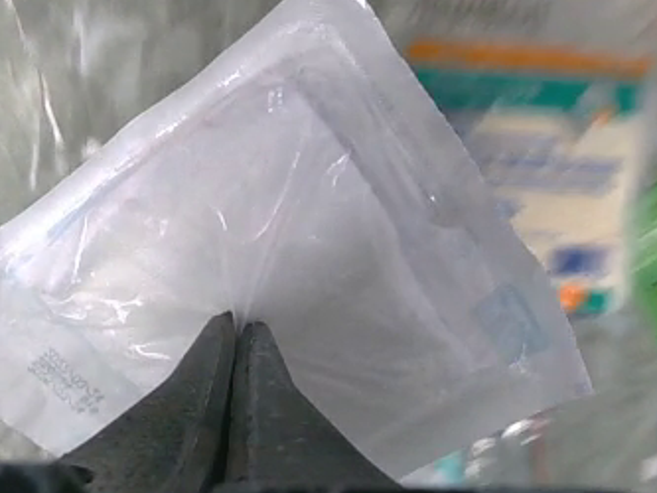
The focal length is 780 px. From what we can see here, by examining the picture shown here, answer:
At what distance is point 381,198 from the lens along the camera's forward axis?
0.508 feet

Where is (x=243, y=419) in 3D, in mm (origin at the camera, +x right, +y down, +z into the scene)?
(-10, 21, 94)

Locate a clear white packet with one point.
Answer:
(277,229)

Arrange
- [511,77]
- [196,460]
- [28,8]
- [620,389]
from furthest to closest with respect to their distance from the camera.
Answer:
1. [620,389]
2. [511,77]
3. [28,8]
4. [196,460]

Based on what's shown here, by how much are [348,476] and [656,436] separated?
269mm

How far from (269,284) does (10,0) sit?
5.87 inches

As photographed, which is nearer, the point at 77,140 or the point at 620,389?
the point at 77,140

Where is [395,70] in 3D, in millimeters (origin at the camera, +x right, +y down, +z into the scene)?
(13, -35, 156)

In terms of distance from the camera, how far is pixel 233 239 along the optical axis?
15.4 cm

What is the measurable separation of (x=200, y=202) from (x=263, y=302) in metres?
0.024

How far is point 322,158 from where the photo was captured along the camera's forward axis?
0.502 feet

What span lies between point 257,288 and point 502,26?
5.75 inches

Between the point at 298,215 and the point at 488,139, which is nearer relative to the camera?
the point at 298,215

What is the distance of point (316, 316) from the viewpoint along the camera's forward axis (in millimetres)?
156

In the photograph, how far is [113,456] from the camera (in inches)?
3.15

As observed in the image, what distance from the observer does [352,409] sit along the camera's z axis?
0.161 metres

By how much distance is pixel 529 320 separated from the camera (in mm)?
162

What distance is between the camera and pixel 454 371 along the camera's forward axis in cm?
16.1
